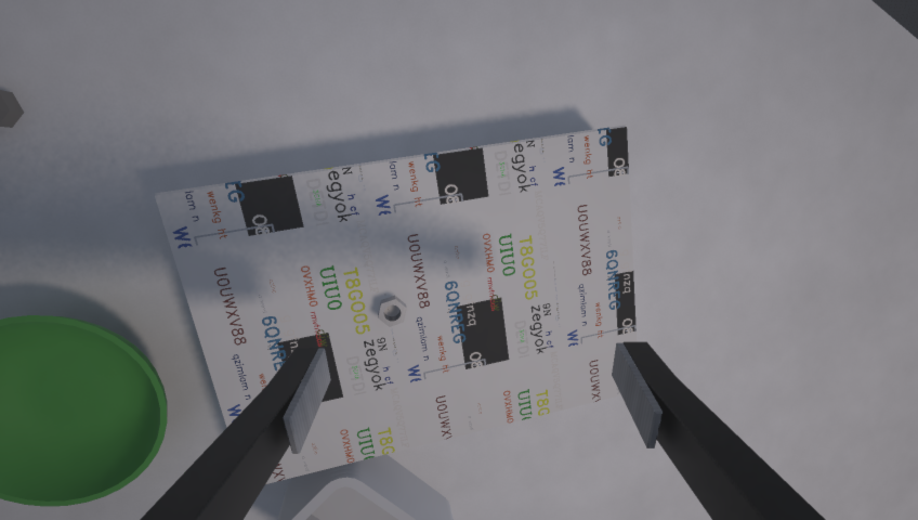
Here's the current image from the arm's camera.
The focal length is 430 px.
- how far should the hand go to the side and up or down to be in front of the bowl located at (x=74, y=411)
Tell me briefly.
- Just 21.0 cm to the left and 7.0 cm down.
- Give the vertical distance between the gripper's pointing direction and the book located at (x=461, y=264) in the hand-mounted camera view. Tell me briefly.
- Jog 0.5 cm up.
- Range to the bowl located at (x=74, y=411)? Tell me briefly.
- The depth is 22.8 cm.
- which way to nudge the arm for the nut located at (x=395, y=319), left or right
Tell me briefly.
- The answer is left.
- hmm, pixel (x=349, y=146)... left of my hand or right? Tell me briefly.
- Left, as far as I can tell.
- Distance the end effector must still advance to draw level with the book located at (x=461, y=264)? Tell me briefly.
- 7.3 cm forward.
